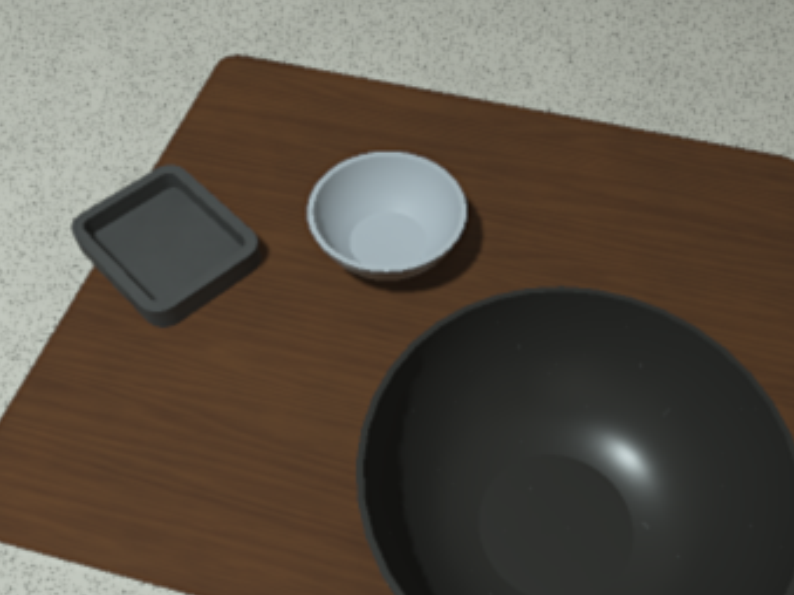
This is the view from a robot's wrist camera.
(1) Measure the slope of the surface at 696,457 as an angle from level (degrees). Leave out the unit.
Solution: 50
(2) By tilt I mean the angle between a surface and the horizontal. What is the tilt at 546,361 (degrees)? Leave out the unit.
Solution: 56
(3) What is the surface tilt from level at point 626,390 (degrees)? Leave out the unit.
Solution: 51
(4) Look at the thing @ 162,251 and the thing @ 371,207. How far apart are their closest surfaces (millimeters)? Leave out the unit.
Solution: 35
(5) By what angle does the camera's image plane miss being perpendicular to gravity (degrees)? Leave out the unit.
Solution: 36
